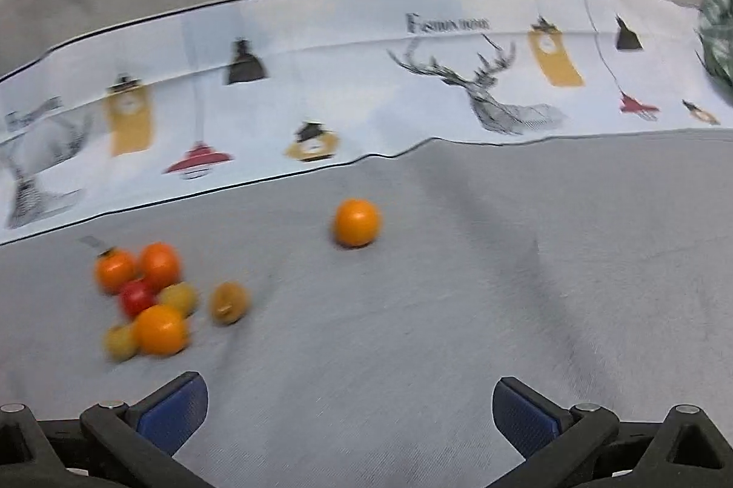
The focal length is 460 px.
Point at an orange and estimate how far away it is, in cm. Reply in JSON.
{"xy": [356, 218], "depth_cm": 36.5}
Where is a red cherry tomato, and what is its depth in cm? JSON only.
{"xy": [137, 296], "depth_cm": 32.7}
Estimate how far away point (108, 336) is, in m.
0.300
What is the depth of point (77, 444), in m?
0.076
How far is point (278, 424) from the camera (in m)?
0.253
